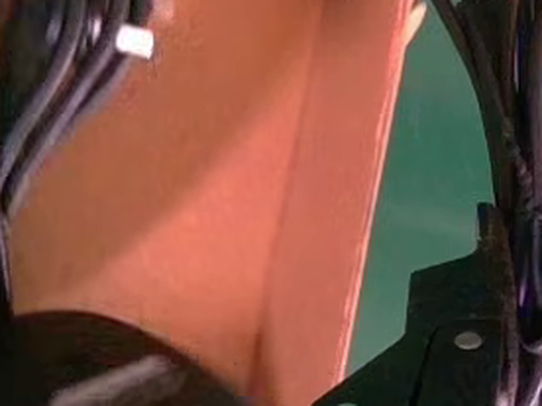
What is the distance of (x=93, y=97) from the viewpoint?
31.5cm

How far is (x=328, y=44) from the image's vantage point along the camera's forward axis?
0.368m

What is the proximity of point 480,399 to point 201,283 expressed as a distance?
261 mm

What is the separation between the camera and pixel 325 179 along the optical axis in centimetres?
35.7

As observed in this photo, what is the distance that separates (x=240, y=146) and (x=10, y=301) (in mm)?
104

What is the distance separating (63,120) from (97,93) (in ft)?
0.050

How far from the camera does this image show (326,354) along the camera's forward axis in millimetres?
346

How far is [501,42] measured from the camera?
145 millimetres

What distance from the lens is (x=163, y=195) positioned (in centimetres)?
34.3

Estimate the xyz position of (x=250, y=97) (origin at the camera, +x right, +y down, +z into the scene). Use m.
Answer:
(-0.007, -0.043, 0.361)

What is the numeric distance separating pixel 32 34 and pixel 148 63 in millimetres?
45

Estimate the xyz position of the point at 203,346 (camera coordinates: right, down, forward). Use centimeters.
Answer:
(-2.5, 5.7, 35.5)

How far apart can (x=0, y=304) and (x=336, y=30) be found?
0.166 m

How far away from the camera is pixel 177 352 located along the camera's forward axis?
0.334 m

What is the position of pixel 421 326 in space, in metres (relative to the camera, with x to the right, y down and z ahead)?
(0.021, 0.017, 0.118)

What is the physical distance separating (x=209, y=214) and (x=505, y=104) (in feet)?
0.721

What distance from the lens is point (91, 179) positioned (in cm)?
32.7

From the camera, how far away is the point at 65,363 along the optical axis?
0.293 metres
